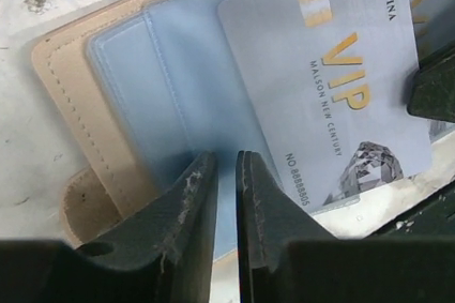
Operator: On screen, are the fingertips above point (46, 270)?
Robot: Yes
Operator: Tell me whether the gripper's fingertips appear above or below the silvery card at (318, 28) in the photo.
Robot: Below
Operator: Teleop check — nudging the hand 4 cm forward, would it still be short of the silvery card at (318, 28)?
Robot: No
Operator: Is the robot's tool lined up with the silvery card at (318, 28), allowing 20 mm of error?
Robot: No
